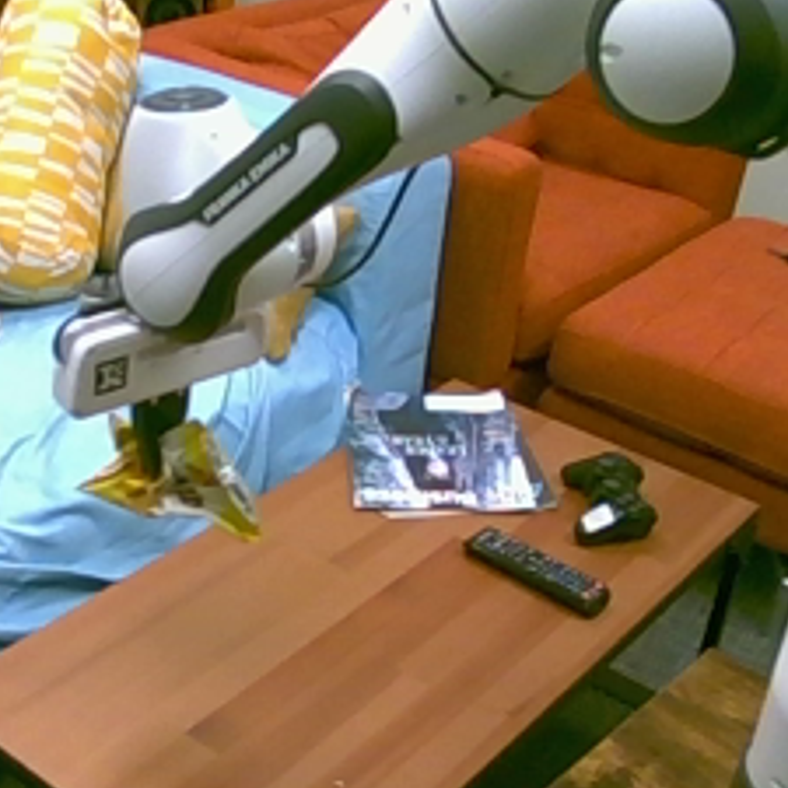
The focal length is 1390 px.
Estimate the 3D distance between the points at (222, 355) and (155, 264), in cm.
24.6
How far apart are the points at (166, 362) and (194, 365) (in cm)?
3.1
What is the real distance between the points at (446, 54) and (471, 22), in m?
0.027
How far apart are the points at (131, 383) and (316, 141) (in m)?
0.334
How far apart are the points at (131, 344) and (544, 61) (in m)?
0.424
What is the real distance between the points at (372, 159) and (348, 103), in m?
0.036
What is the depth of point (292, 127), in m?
0.857
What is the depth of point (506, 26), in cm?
78.0
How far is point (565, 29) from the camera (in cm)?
77.4
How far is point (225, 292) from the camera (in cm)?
93.1
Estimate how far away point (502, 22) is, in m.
0.780
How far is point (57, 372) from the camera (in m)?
1.111
